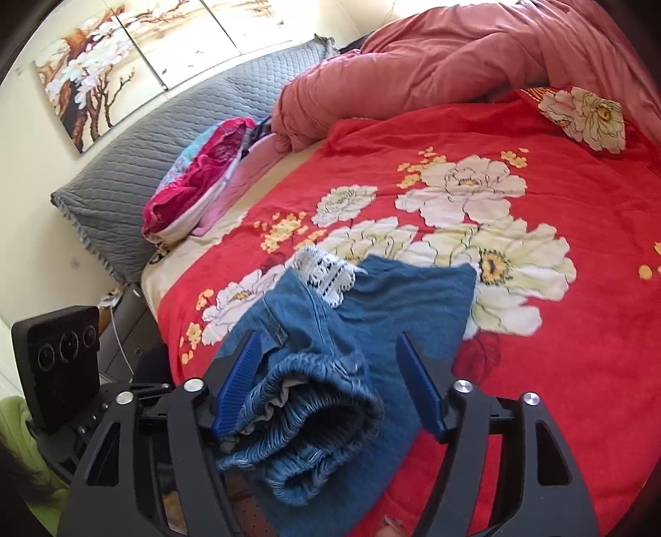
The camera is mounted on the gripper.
<question>Looking at this photo, is the grey quilted headboard seen at (136, 165) or the red floral blanket seen at (537, 331) farther from where the picture was taken?</question>
<answer>The grey quilted headboard.</answer>
<question>Camera distance of the waistband seen at (314, 405)? I need it in metres. Round it.</question>
<answer>Around 0.12 meters.</answer>
<question>Which is the more distant of the spot at pixel (277, 108) and the spot at pixel (329, 483)?</question>
<answer>The spot at pixel (277, 108).</answer>
<question>Is the distance from the camera to the spot at pixel (338, 200) greater than the distance to the spot at pixel (375, 264)? (yes/no)</question>
<answer>Yes.</answer>
<question>For this image, determine the depth of the spot at pixel (389, 74). I need it in metres. Round it.</question>
<answer>Around 0.44 meters.</answer>
<question>Ranking the spot at pixel (367, 155) and the spot at pixel (455, 210) by distance from the camera, which comes out farther?</question>
<answer>The spot at pixel (367, 155).</answer>
